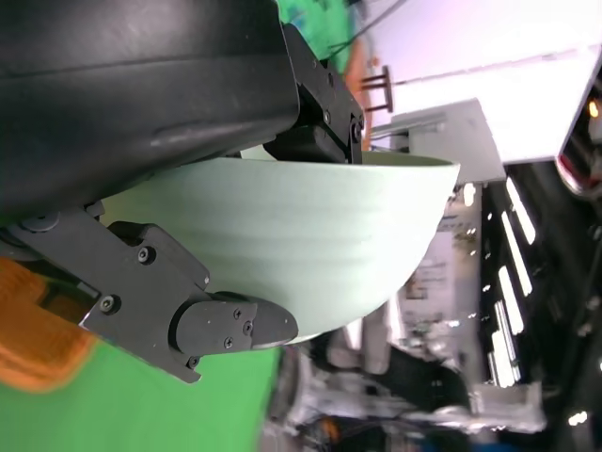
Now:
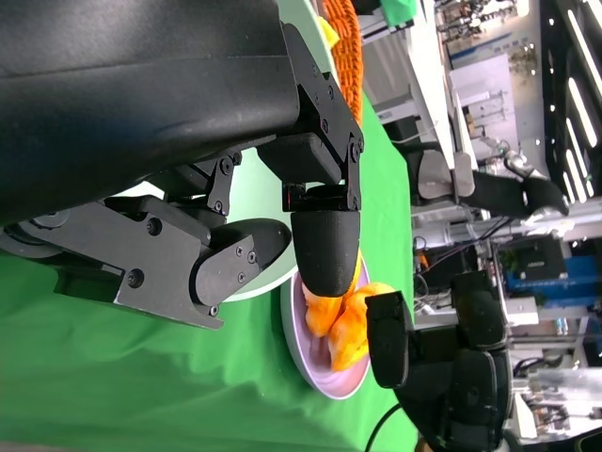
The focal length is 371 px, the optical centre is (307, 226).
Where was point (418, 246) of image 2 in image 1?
[327, 412]
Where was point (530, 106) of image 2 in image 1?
[468, 281]
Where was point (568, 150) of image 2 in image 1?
[496, 331]
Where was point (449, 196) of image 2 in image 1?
[358, 369]
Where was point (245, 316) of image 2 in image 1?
out of view
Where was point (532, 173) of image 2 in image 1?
[445, 362]
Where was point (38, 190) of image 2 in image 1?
on the gripper
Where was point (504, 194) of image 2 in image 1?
[418, 377]
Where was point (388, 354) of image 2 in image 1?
out of view
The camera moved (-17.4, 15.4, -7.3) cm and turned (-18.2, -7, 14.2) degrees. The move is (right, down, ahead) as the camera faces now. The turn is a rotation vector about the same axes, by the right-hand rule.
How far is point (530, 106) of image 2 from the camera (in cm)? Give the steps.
Match in image 1: (468, 281)
Lens distortion: small
Without the rotation = (468, 281) rotated by (18.2, 7, -14.2) degrees = (524, 112)
Shift in x = 524 - 530 = -6 px, too small to triangulate
Depth ≈ 490.9 cm
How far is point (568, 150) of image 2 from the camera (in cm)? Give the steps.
Match in image 1: (496, 331)
Lens distortion: small
Without the rotation = (496, 331) rotated by (18.2, 7, -14.2) degrees = (559, 157)
Shift in x = 559 - 568 = -9 px, too small to triangulate
Depth ≈ 486.1 cm
